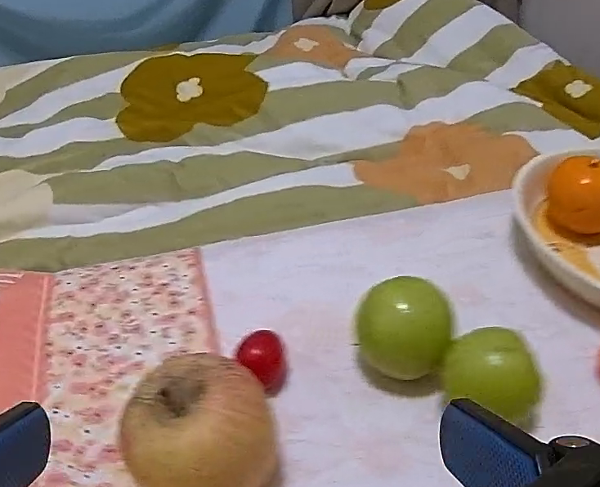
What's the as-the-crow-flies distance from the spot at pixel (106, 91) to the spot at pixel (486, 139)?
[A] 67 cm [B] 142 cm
A
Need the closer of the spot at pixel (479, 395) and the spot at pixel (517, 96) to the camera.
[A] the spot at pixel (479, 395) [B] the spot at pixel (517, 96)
A
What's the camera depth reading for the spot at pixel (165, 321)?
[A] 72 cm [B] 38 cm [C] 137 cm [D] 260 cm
B
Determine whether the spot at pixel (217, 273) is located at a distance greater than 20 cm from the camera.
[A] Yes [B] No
A
